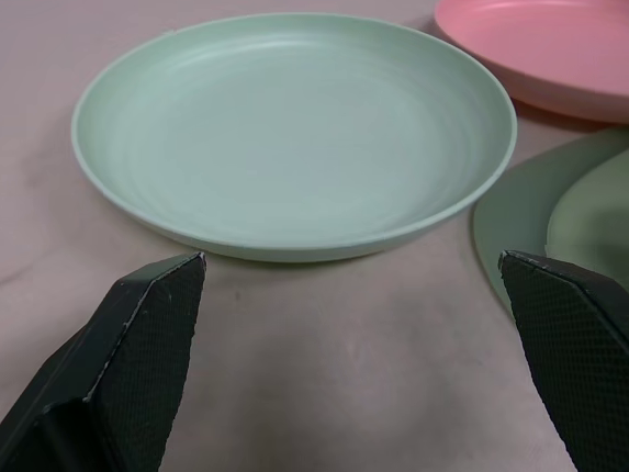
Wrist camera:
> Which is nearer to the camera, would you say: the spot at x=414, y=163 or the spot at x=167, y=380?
spot at x=167, y=380
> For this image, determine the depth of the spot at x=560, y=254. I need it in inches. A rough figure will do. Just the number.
6
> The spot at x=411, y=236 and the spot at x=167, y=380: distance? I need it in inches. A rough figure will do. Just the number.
4
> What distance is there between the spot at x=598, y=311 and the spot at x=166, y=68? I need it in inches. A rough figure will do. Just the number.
9
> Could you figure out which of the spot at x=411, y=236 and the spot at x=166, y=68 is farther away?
spot at x=166, y=68
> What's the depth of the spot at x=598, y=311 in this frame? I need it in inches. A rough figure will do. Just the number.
3
